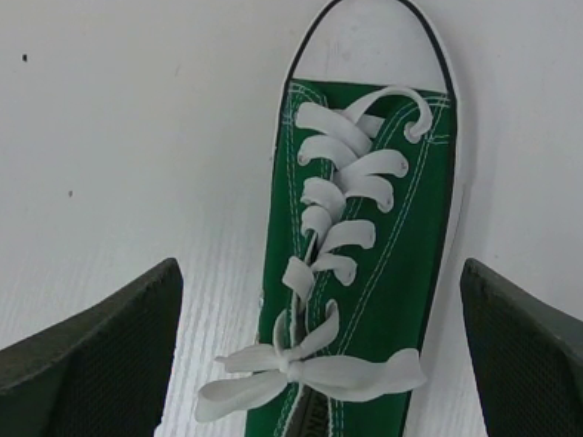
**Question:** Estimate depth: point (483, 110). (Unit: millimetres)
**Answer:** 283mm

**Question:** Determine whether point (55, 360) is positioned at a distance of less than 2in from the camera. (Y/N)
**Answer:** N

